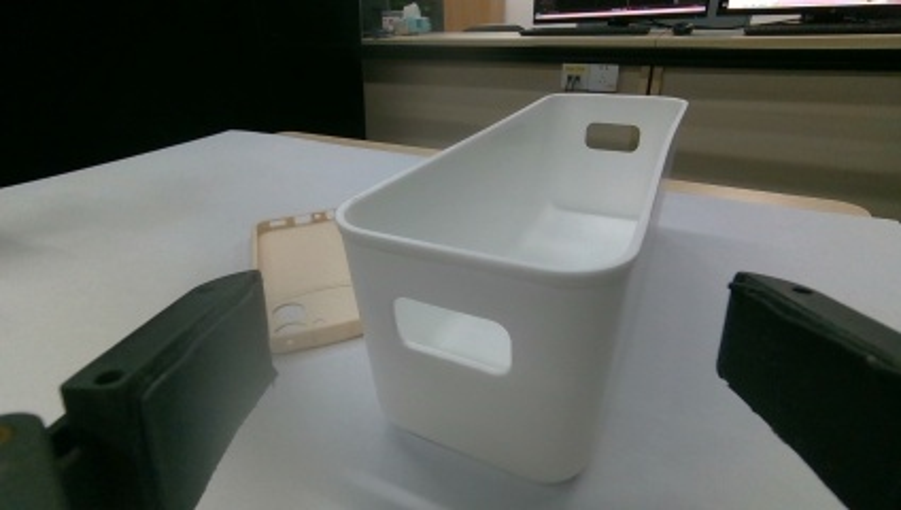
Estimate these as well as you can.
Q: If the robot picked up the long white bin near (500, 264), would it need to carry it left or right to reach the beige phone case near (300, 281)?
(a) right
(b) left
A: b
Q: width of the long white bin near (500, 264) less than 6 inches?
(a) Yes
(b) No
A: a
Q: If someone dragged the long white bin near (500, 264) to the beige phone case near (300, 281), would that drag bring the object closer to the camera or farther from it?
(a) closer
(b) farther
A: b
